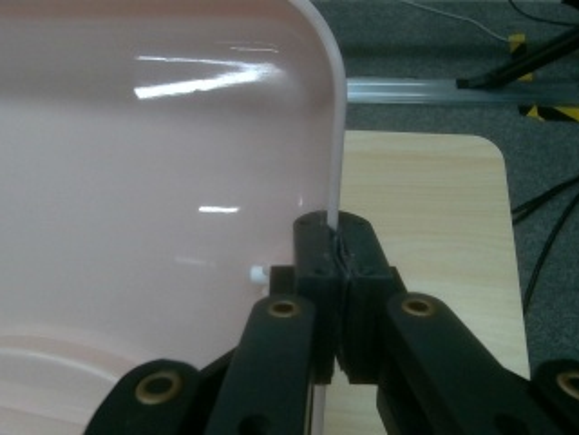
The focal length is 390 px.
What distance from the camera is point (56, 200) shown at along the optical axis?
0.615 feet

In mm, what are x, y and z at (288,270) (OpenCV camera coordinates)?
(0, 12, 87)

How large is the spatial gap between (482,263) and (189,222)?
225 millimetres

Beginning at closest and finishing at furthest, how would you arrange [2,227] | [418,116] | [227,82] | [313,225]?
[313,225] → [227,82] → [2,227] → [418,116]

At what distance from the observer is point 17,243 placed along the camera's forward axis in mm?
191

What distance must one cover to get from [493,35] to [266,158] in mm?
1313

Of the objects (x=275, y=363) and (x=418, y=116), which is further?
(x=418, y=116)

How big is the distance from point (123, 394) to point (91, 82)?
0.158m

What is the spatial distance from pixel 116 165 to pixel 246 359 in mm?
147

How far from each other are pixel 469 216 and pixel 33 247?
0.960ft

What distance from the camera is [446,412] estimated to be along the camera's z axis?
0.050 metres

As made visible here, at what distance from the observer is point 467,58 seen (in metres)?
1.161

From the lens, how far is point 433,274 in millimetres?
293

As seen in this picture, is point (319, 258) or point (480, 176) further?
point (480, 176)

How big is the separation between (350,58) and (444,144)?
96.9 cm

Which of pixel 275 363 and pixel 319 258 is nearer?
pixel 275 363

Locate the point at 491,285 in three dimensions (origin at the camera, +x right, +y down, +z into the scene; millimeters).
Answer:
(148, 50, 285)

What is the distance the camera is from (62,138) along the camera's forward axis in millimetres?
183

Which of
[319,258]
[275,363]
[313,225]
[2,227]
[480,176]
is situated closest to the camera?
[275,363]

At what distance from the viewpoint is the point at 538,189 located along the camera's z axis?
3.155 ft

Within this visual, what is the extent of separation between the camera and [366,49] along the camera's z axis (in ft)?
4.004

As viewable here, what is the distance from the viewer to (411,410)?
0.217ft

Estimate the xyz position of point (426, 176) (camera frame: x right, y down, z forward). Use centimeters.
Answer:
(11.5, -3.4, 32.9)
